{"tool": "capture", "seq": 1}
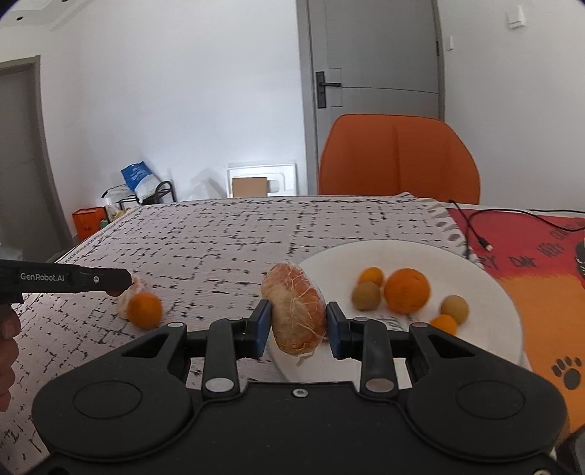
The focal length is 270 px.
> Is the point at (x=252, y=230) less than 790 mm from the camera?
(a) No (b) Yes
b
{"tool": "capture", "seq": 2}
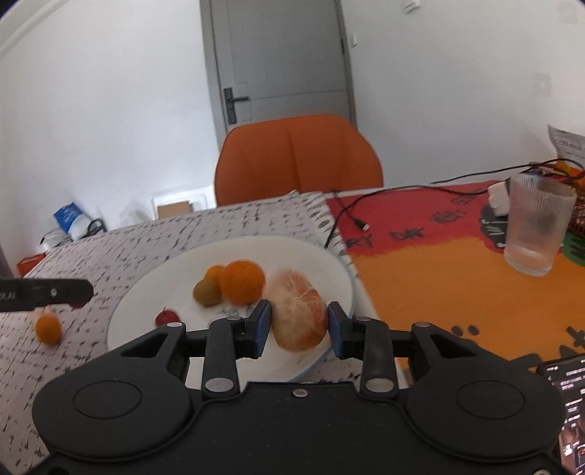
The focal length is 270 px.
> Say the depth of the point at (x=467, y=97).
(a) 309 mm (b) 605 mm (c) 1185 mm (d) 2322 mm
b
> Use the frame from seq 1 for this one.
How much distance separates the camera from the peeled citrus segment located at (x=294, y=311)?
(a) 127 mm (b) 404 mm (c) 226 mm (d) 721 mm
a
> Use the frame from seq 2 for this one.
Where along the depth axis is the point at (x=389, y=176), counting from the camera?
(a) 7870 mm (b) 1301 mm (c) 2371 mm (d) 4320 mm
b
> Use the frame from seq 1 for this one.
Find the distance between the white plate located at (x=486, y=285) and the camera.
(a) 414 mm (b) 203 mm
b
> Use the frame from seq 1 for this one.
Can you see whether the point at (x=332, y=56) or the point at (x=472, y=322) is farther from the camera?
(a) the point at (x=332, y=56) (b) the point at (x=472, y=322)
a
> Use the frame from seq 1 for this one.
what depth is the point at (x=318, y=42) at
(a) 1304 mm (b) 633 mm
a
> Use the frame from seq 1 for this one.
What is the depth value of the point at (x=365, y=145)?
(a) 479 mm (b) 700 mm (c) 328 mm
b
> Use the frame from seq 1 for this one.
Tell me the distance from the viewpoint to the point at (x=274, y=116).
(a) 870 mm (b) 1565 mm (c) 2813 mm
b
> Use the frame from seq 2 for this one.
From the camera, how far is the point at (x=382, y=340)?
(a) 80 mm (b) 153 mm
a
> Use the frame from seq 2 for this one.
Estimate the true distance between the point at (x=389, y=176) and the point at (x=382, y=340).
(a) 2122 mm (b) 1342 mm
b
